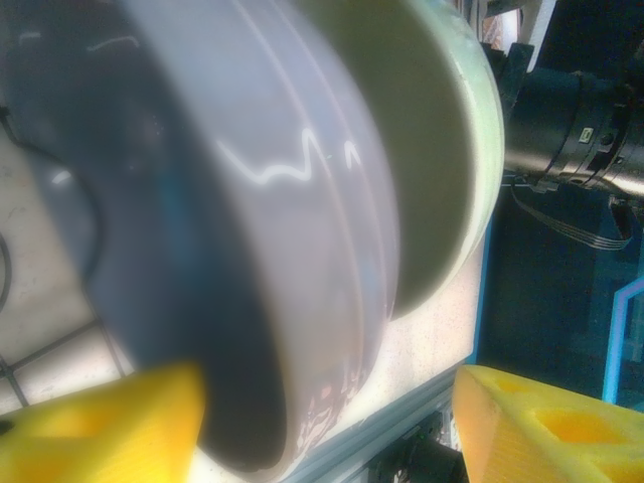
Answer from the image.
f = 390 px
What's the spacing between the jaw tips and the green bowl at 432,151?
roughly 7.7 cm
